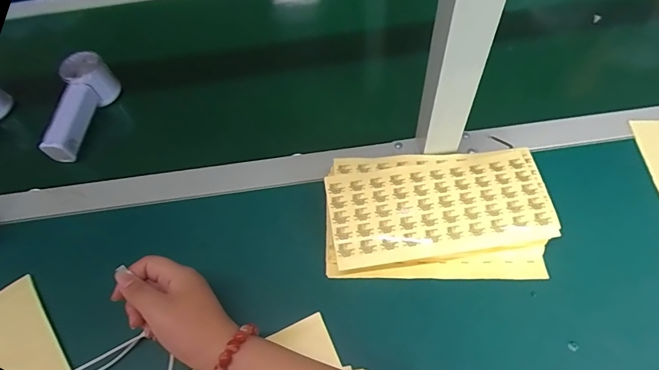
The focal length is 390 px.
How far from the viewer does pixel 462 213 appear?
400 millimetres

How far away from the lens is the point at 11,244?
1.455ft

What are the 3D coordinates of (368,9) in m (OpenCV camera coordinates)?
(0.078, -0.346, 0.778)

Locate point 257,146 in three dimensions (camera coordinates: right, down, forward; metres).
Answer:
(-0.161, -0.085, 0.882)

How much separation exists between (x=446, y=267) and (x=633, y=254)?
17.8cm

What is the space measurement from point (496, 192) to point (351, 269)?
0.169m

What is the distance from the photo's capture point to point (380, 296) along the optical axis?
0.393m

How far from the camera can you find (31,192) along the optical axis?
0.486 m

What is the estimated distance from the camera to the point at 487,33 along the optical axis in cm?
32.3

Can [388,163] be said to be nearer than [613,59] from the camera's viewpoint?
Yes

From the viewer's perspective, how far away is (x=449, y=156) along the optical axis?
444 millimetres

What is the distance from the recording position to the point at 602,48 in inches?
47.61

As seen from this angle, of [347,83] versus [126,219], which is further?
[347,83]

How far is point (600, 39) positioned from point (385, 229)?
1193 mm

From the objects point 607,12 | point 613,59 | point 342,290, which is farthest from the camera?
point 613,59

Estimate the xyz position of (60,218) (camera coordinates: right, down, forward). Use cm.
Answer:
(-31.5, 3.9, 46.3)

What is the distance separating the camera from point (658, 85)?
1298 mm

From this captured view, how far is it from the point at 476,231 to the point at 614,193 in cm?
16.4

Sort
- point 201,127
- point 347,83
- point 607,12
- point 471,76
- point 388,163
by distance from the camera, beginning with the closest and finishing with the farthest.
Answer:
1. point 471,76
2. point 388,163
3. point 201,127
4. point 347,83
5. point 607,12

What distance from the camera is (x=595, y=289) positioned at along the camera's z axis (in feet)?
1.242

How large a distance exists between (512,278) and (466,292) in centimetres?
5.0

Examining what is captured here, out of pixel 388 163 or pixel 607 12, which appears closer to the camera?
pixel 388 163

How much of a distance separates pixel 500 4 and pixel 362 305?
0.949ft
